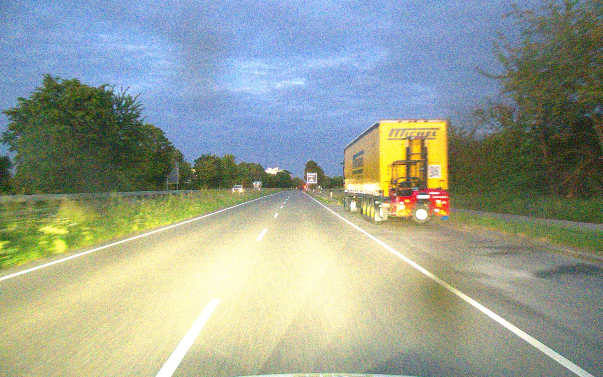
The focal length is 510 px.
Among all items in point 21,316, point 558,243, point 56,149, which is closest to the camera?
point 21,316

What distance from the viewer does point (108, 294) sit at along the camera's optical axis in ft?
23.0

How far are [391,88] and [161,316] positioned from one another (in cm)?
1494

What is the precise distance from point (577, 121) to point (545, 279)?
21.1 meters

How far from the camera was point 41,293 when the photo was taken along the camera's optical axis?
700 cm

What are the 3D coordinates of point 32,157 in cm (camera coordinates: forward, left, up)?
(4199, 2271, 220)

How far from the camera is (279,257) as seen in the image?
10928 millimetres

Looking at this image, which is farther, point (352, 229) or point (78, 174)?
point (78, 174)

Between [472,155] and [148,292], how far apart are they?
1567 inches

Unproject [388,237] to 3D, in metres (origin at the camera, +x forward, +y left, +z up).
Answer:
(15.90, -2.57, -1.55)

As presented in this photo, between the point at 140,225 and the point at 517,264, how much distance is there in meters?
12.0

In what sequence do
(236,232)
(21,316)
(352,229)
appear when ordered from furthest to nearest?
1. (352,229)
2. (236,232)
3. (21,316)

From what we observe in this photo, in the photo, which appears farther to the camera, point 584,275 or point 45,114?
point 45,114

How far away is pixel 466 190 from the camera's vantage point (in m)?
39.9

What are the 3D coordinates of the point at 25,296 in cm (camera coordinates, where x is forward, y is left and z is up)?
(688, 382, -144)

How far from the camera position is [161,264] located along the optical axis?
9.76 m

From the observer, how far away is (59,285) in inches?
301

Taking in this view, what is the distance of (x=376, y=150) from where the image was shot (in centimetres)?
2038

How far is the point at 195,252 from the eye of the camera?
38.1ft

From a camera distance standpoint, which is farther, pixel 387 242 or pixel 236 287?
pixel 387 242

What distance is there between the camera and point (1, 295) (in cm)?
682

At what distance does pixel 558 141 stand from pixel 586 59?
7.21 m

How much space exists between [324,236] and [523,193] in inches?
729
